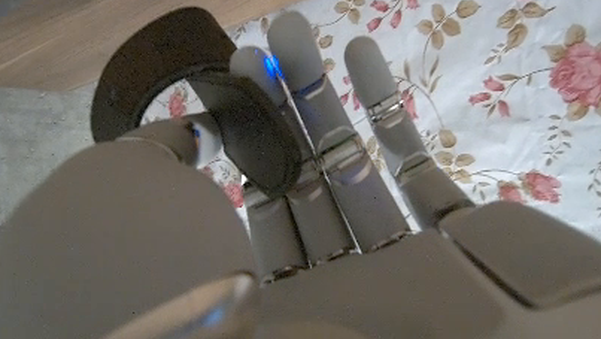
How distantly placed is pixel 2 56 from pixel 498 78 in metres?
0.72

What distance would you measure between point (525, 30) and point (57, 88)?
2.880ft

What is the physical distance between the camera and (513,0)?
1.235ft

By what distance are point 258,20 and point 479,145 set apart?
1.214ft

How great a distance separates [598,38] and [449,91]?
0.473 ft

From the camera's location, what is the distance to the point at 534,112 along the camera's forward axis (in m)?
0.38

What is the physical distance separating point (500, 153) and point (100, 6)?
52.2 centimetres

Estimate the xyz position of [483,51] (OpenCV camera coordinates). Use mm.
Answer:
(216, -127, 395)

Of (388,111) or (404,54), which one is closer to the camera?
(388,111)

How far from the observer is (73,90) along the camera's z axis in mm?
778

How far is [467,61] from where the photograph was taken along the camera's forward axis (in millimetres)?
404

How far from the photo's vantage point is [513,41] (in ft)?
1.25

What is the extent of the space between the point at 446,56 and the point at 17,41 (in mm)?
602

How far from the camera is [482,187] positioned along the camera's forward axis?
40.8cm

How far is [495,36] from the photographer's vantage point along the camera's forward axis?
38.8 centimetres

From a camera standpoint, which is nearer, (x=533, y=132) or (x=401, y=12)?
(x=533, y=132)

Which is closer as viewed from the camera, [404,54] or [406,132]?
[406,132]

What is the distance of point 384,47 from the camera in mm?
452

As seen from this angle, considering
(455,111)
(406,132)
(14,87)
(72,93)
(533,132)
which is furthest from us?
(72,93)

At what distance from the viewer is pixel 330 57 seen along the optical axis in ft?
1.61

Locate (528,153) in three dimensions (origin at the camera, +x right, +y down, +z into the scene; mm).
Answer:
(260, -17, 381)

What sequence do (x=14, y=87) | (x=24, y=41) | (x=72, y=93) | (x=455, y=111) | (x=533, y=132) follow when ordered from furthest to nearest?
1. (x=72, y=93)
2. (x=14, y=87)
3. (x=24, y=41)
4. (x=455, y=111)
5. (x=533, y=132)

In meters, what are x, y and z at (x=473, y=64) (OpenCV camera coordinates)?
(0.207, -0.115, 0.402)
